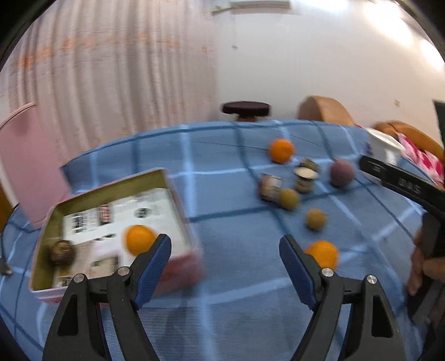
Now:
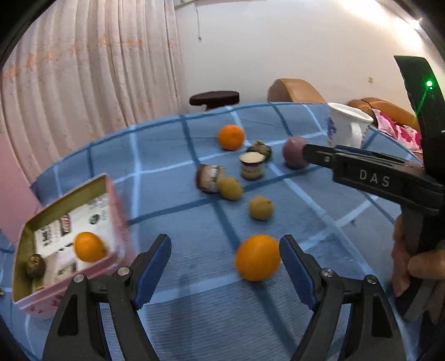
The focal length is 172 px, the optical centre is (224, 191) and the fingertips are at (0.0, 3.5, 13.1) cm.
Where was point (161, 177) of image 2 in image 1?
[215, 180]
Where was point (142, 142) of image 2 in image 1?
[193, 143]
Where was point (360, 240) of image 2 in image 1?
[390, 254]
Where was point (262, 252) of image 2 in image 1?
[323, 257]
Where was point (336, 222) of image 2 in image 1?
[372, 237]
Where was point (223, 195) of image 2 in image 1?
[282, 204]
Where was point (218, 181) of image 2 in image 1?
[280, 191]
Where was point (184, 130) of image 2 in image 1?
[236, 137]
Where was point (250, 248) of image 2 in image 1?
[314, 253]
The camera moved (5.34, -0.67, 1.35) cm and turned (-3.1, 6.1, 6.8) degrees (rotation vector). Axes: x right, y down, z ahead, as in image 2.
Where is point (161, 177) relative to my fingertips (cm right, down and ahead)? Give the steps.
Match in image 1: (215, 180)
Lens distortion: too large to triangulate
Estimated depth: about 25.8 cm
Right of the camera: about -9.9 cm
Down from the camera: about -2.3 cm
From the fingertips = (right, down, depth) - fingertips = (-9.9, -2.3, 25.8) - (0.0, 3.5, 13.1) = (-9.9, -5.8, 12.7) cm
Would closing now pinch that exact spot? no
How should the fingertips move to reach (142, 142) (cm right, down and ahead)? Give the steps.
Match in image 1: (193, 143)
Lens distortion: too large to triangulate
Estimated depth: about 29.0 cm
Right of the camera: about -15.5 cm
Down from the camera: about -9.3 cm
From the fingertips = (right, down, depth) - fingertips = (-15.5, -9.3, 29.0) - (0.0, 3.5, 13.1) = (-15.5, -12.8, 15.9) cm
Would closing now pinch that exact spot? no
